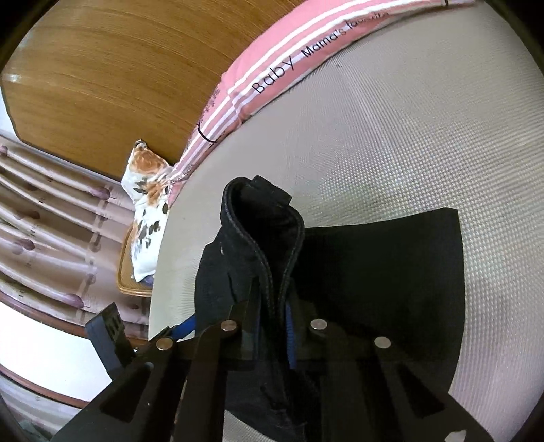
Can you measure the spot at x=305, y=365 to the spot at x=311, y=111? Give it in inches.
11 in.
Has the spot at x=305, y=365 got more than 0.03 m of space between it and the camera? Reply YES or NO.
YES.
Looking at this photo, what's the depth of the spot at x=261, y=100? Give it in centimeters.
34 cm.
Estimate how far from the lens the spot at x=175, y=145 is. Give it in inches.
29 in.
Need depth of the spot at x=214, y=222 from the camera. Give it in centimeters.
36 cm.
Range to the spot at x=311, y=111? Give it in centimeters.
25 cm.
